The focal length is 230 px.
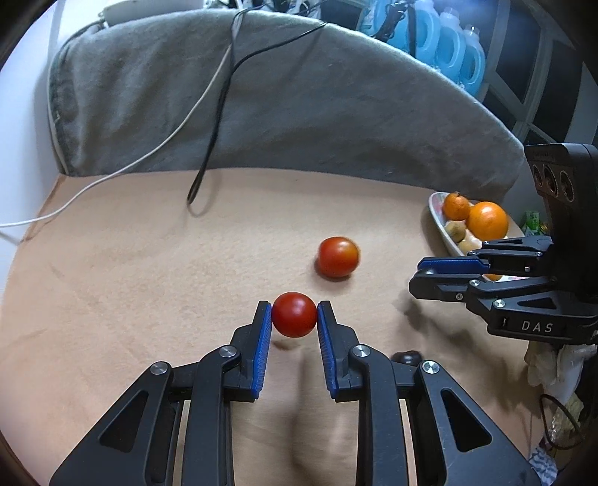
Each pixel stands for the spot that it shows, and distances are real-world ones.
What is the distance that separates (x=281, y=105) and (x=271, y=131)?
32 mm

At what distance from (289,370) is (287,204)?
15.5 cm

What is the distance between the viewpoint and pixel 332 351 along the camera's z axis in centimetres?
8.0

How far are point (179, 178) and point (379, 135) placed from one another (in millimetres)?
247

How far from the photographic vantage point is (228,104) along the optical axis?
19.8 cm

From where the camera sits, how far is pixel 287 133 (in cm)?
23.8

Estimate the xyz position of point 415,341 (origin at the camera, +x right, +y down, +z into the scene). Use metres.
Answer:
(0.093, 0.072, 0.148)

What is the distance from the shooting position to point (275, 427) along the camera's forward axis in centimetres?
9.7

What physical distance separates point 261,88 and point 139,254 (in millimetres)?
194

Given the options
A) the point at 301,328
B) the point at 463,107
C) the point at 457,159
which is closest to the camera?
the point at 301,328

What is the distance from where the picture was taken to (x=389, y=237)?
0.225 meters

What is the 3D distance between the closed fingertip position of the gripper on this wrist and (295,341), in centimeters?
2.5

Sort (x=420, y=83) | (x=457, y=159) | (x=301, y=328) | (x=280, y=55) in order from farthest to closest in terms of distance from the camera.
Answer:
(x=457, y=159) → (x=420, y=83) → (x=280, y=55) → (x=301, y=328)

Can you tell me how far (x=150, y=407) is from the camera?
0.046 meters

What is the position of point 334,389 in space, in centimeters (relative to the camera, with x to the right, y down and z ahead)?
(1.4, 4.8, 6.7)

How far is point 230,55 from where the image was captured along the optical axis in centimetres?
15.6

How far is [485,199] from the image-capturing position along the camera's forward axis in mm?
378

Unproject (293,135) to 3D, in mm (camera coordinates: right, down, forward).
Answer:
(-1, -128, 241)

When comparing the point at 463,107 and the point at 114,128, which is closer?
the point at 114,128

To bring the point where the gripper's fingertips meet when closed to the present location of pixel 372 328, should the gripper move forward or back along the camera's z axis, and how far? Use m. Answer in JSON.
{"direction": "forward", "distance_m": 0.021}

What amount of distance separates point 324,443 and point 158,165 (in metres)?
0.303

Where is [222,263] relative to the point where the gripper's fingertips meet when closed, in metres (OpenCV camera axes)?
(-0.053, -0.024, 0.033)

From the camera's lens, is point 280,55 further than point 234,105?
No

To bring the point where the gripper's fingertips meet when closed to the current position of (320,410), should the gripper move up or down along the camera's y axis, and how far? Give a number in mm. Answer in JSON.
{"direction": "down", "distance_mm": 59}

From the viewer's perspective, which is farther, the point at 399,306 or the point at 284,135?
the point at 284,135

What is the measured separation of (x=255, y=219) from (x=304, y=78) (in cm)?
15.6

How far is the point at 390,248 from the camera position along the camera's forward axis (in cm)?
21.5
